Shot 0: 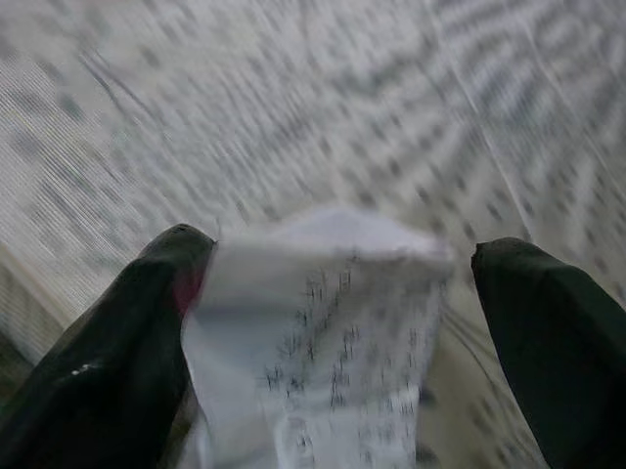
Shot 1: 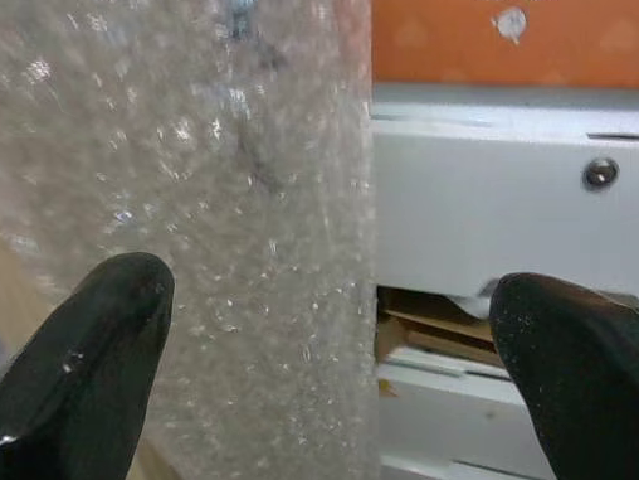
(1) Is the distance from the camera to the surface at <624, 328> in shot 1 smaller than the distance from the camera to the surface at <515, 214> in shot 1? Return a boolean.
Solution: True
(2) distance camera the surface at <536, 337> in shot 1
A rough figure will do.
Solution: It's 9 cm away.
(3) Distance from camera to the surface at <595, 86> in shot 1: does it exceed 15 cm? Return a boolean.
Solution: True
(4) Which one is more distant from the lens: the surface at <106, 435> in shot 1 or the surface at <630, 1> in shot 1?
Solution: That would be the surface at <630, 1> in shot 1.
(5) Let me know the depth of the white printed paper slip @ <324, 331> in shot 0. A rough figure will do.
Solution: The depth is 9 cm.
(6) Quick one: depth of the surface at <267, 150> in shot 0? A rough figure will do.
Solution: The surface at <267, 150> in shot 0 sits about 15 cm away.
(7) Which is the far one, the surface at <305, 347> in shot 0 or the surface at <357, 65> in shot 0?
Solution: That's the surface at <357, 65> in shot 0.
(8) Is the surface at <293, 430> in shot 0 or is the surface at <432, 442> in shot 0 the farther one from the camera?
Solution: The surface at <432, 442> in shot 0 is the farther one.
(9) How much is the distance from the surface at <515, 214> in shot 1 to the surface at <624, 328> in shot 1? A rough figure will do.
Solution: I get 33 cm.
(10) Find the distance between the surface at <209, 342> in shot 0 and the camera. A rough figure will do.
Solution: 8 cm, roughly.
